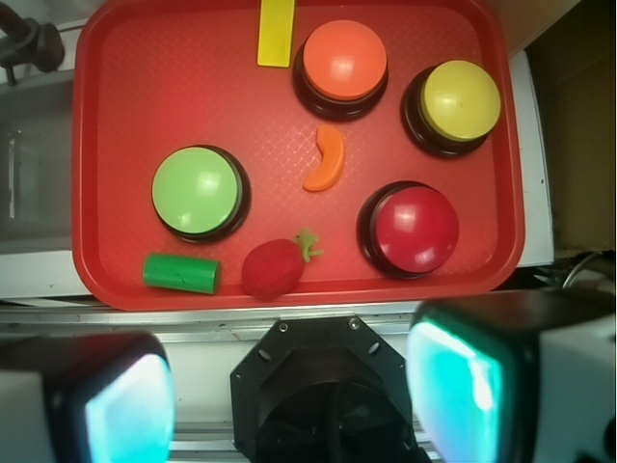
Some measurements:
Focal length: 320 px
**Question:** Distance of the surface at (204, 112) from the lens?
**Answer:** Around 27.4 cm

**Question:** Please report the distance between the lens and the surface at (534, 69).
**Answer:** Around 29.2 cm

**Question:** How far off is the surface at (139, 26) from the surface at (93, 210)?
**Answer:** Around 17.4 cm

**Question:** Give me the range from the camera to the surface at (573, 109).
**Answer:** Around 27.1 cm

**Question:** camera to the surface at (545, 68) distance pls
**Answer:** Around 28.6 cm

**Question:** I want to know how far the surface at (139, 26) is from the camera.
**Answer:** Around 27.6 cm

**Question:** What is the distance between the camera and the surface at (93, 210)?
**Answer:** Around 26.6 cm

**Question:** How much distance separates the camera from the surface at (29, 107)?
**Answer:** Around 27.5 cm

